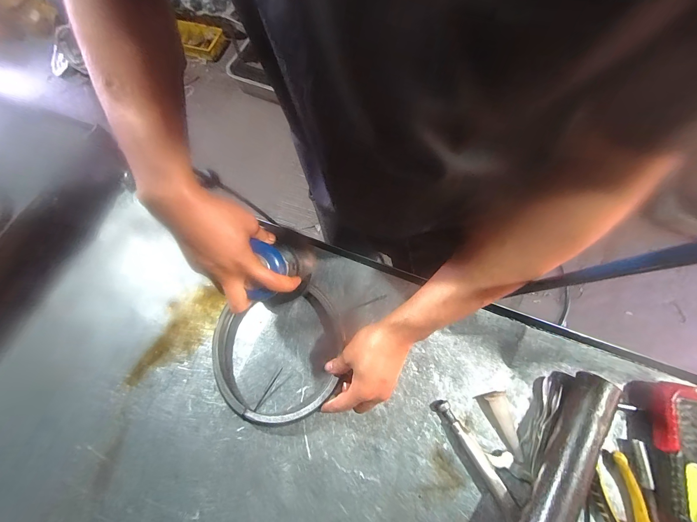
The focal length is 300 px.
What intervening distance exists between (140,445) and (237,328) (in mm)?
196

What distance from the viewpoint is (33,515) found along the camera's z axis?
0.39 m

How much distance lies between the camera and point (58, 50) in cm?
159.3

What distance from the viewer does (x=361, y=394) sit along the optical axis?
35.2cm

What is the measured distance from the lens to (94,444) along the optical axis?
41.5 centimetres

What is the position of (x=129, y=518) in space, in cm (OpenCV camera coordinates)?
(-28.2, 33.2, 38.5)

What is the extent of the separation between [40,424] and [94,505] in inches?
5.41

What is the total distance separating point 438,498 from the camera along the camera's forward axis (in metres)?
0.39

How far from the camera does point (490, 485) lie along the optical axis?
378mm

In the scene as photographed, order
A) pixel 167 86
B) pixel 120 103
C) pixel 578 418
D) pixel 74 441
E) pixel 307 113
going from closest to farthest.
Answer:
1. pixel 307 113
2. pixel 120 103
3. pixel 167 86
4. pixel 578 418
5. pixel 74 441

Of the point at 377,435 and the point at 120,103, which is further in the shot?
the point at 377,435

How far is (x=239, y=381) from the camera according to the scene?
0.43 metres

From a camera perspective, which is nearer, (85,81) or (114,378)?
(114,378)

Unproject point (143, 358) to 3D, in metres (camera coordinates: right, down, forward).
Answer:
(-0.316, 0.151, 0.460)

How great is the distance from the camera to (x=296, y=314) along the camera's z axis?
18.32 inches

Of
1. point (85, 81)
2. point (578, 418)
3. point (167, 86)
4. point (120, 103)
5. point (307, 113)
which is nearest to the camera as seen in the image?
point (307, 113)

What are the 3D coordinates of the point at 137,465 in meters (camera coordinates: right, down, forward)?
(-0.286, 0.277, 0.405)

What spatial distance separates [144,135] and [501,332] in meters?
0.50

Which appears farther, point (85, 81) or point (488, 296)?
point (85, 81)

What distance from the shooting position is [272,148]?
59.43 inches

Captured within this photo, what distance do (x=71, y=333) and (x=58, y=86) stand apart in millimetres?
1875

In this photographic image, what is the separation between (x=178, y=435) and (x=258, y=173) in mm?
1246

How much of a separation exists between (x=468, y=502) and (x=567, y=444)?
144 mm
